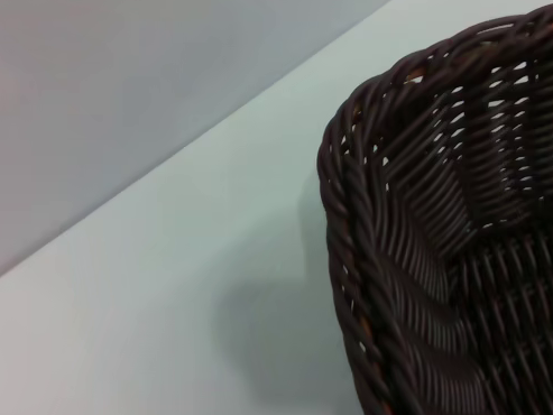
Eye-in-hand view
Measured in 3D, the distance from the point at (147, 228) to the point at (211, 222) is 4.7 centimeters.
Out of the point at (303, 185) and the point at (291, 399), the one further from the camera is the point at (303, 185).
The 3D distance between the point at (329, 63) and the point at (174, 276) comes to 19.7 centimeters.
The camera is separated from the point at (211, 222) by 47.7 centimeters.
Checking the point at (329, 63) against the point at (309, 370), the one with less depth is the point at (309, 370).
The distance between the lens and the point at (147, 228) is 48.4 centimeters.
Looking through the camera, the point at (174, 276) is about 46.4 centimeters away.
